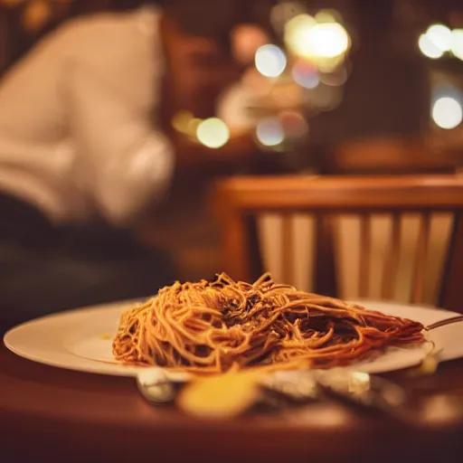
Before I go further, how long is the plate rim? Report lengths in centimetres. Approximately 27.5 centimeters.
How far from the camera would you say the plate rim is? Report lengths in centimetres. Somewhere near 74.6 centimeters.
